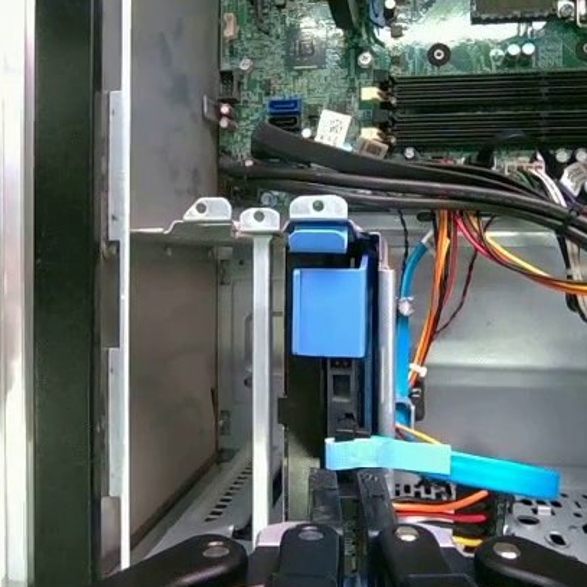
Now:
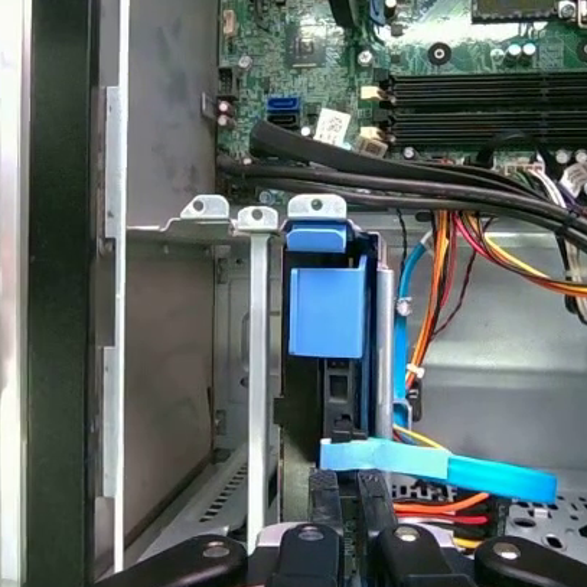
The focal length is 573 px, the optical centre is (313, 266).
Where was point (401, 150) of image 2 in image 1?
[402, 151]
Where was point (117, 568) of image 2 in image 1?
[122, 567]
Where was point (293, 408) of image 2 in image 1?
[297, 408]
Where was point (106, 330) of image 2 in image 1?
[110, 332]
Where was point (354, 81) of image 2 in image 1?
[354, 82]
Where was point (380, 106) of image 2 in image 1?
[380, 106]
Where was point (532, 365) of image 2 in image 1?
[535, 364]
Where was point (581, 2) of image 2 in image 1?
[580, 1]
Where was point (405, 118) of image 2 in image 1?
[406, 119]
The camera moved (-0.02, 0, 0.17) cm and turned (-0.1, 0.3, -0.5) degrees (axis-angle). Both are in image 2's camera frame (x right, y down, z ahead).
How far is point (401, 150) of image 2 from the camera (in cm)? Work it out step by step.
Match in image 1: (402, 151)
Lens distortion: small
With the camera's turn undone = (402, 151) rotated by (0.1, -0.3, 0.5) degrees = (400, 151)
Parallax in x = 400 − 401 = -1 px, too small to triangulate
Estimated depth ≈ 29.8 cm
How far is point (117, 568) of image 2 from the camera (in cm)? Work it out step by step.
Match in image 1: (122, 567)
Lens distortion: small
With the camera's turn undone = (122, 567) rotated by (0.1, -0.3, 0.5) degrees = (116, 565)
Parallax in y = 565 − 568 = -3 px, too small to triangulate
Estimated depth ≈ 16.6 cm
